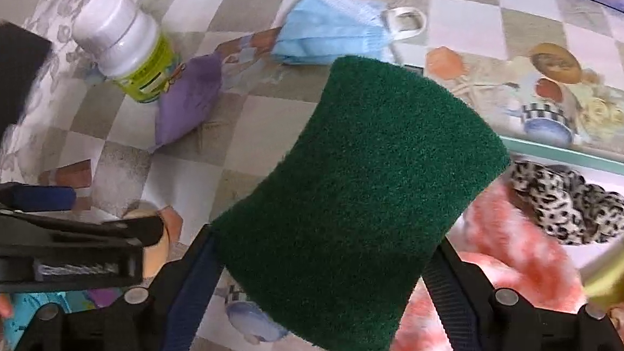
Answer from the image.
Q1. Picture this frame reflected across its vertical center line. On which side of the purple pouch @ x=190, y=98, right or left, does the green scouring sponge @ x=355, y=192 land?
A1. Left.

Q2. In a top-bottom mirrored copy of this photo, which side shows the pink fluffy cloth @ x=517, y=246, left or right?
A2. Right.

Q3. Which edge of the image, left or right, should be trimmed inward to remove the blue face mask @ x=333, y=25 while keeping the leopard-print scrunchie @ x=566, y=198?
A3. Left.

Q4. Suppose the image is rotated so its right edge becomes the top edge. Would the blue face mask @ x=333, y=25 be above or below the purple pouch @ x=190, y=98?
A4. Above.

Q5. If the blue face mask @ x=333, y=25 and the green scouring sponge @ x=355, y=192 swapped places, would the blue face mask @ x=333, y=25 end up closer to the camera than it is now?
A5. Yes.

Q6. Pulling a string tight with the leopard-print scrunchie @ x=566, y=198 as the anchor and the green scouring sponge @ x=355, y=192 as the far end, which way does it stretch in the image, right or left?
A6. Left.

